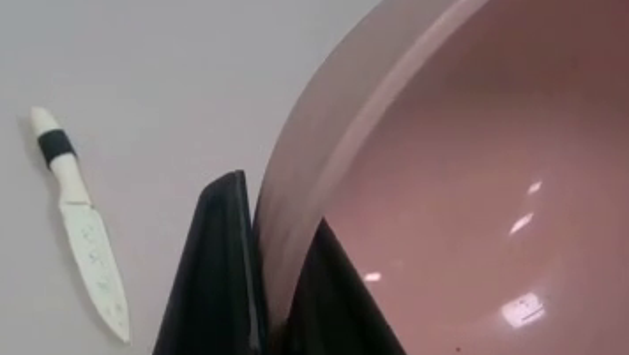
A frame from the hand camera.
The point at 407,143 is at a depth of 149 mm.
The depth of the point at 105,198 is 411 mm.
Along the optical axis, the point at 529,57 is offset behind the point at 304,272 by 53 mm.
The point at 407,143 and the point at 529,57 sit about 33 mm from each other.
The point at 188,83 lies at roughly 540 mm from the camera.
